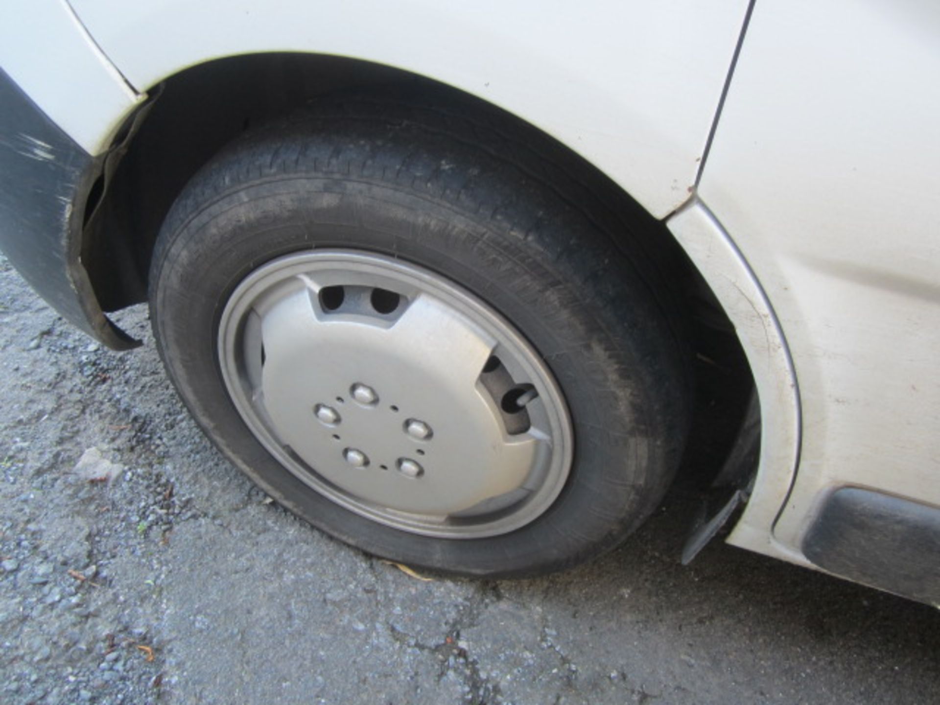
(1) teleop here, will the black tire at pixel column 462, row 242 fit between the pads at 0.4 metres open? True or false?
Solution: false
(2) For this image, determine the depth of the wheel arch trim at pixel column 763, row 367. (Unit: m)
Solution: 1.28
(3) Roughly how long would you say the wheel rim at pixel column 396, row 394 is (m)?
Solution: 0.44
(4) How long does the wheel arch trim at pixel column 763, row 367 measure from end to end (m)?
Solution: 0.36
